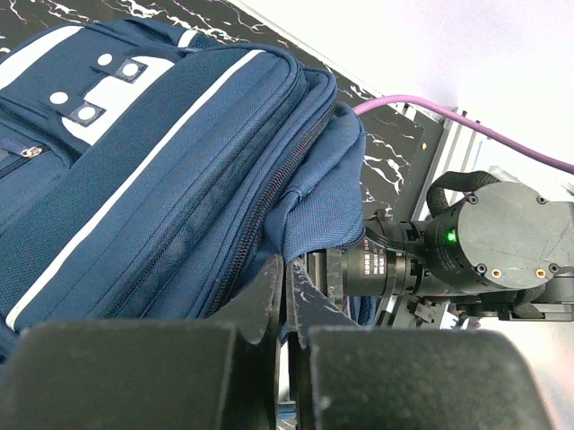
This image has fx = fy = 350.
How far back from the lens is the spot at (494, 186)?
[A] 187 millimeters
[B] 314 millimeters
[A]

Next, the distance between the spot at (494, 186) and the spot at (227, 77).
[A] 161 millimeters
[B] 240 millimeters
[A]

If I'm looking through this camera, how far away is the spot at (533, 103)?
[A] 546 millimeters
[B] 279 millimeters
[A]

